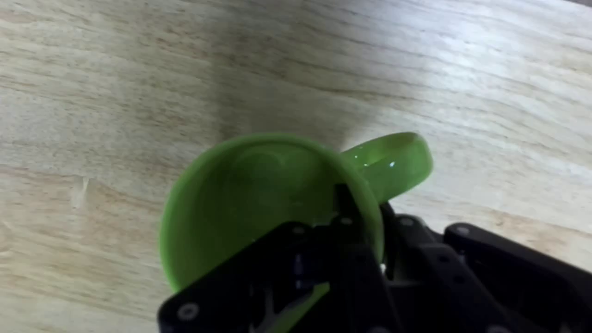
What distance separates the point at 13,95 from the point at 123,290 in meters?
0.163

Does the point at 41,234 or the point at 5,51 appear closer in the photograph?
the point at 5,51

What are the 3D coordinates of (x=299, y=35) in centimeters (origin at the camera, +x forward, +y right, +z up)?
(21.8, 0.1, 8.5)

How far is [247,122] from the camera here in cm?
23.4

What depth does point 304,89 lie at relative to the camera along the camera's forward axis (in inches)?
8.91

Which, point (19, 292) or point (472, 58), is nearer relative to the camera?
point (472, 58)

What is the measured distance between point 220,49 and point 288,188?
0.101 metres

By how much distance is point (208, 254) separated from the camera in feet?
0.593

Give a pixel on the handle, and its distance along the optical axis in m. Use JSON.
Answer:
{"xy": [400, 172], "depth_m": 0.155}

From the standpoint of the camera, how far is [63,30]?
223 mm

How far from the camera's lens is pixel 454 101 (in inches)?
8.83

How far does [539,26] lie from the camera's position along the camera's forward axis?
0.211 m

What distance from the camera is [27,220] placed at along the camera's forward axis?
0.850 feet

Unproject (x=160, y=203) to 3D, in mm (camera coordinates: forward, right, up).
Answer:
(251, -102, -26)

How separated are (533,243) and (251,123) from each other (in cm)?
22.0

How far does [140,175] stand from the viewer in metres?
0.246

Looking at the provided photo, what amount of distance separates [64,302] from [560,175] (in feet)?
1.272
